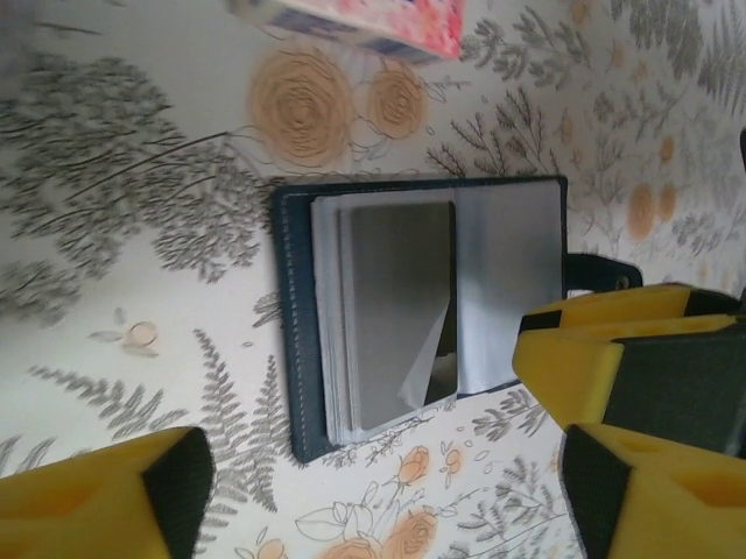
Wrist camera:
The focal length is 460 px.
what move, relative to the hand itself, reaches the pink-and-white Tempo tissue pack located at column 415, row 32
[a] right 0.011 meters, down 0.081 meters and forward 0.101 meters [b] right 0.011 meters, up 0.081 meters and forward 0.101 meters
[b]

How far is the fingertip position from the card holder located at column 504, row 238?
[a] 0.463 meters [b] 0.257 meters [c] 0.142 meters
[c]

